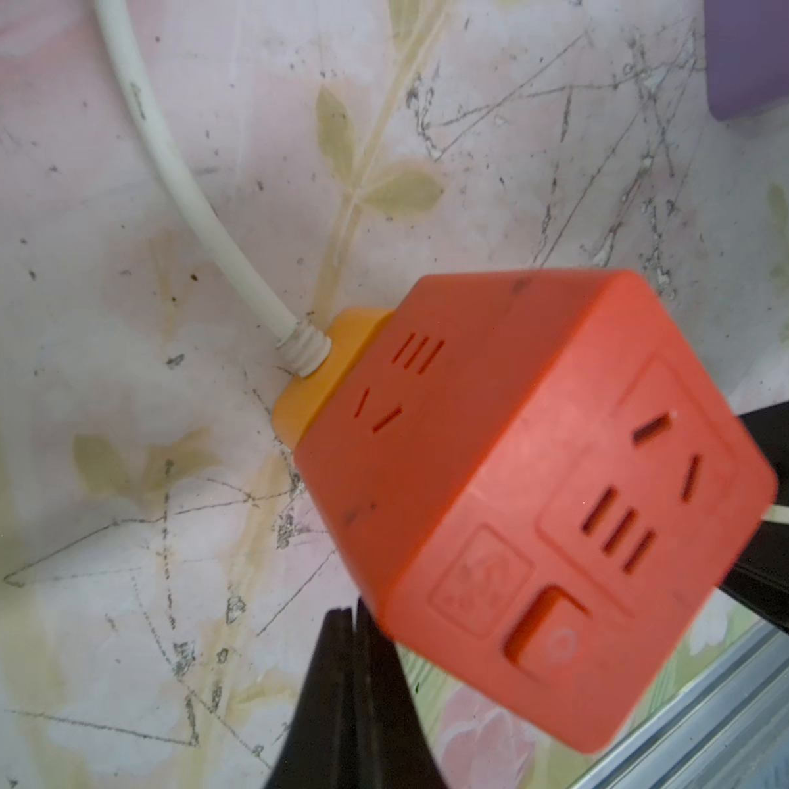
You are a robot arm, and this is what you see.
In the gripper frame, how far must I translate up or down so I'm aligned with the orange socket strip at 539,475? (Unit: cm) Answer: 4.9cm up relative to the gripper axis.
If I'm the end effector, what's the offset to the purple power strip at 784,47 from my fingertips? (Unit: cm) Answer: 16.4cm right, 11.9cm up and 14.1cm forward in the hand's frame.
Tell me whether the orange socket strip at 539,475 sits left of the fingers. Answer: no
What's the distance to the orange socket strip at 539,475 from the camera position? (Unit: cm) Answer: 6.3cm, roughly.
